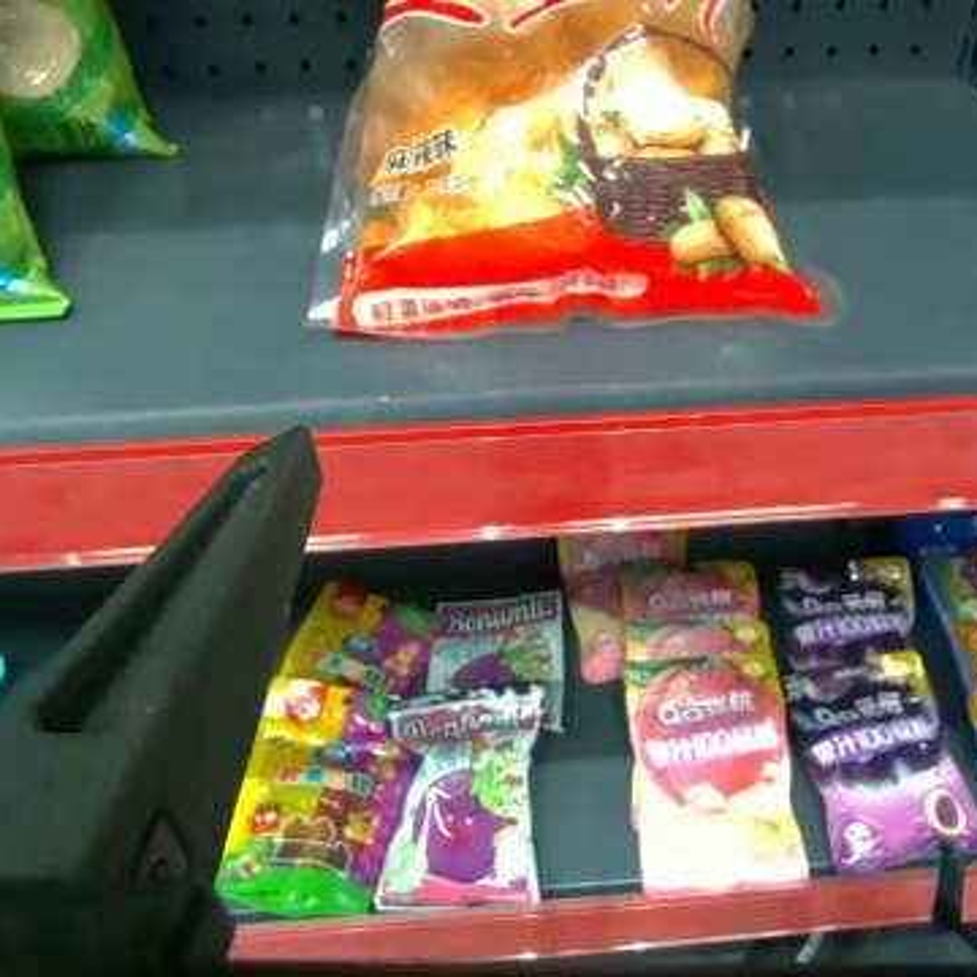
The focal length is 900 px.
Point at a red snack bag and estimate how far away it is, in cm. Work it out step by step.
Pixel: (560, 166)
Opposite edges: (340, 168), (750, 168)
Size in pixels = 750 - 340 = 410 px
Physical size ≈ 15.1 cm
Distance from the camera = focal length · physical size / size in pixels = 900 · 15.1 / 410 = 33.1 cm
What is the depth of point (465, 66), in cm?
32.3
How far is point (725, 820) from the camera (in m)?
0.620
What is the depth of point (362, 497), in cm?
29.5
